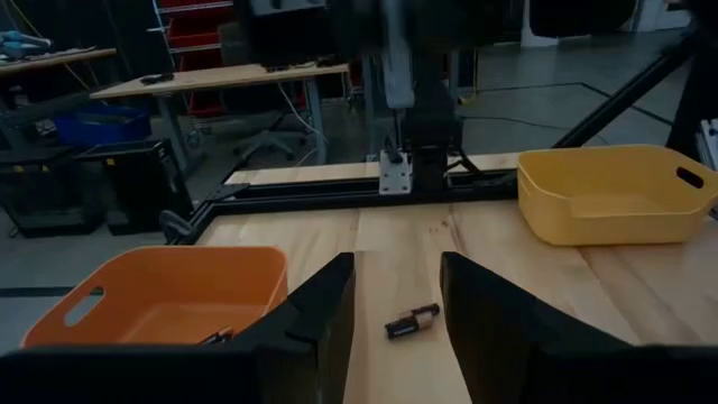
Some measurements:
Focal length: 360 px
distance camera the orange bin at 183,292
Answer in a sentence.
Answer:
It's 0.411 m away.
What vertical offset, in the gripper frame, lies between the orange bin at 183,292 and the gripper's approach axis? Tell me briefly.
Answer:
Just 0.178 m down.
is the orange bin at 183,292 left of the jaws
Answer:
Yes
